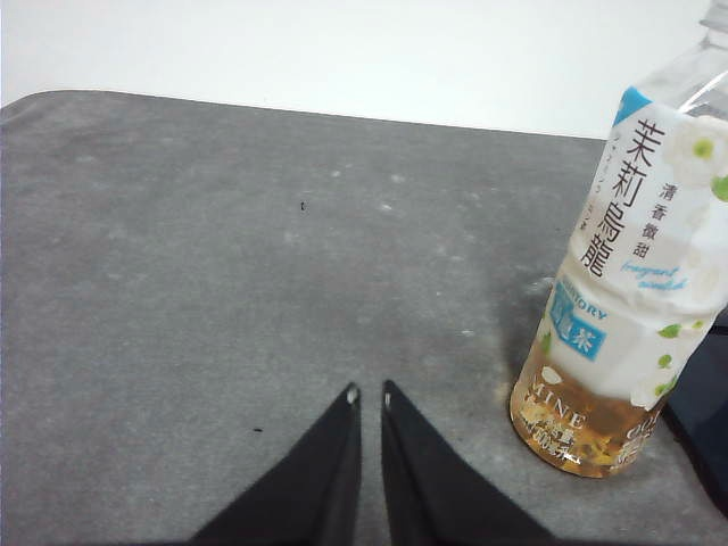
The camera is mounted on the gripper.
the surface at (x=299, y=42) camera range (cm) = 64.3
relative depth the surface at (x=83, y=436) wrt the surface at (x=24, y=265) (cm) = -10.3
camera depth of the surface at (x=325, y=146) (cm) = 59.4
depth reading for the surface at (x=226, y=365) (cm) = 29.0
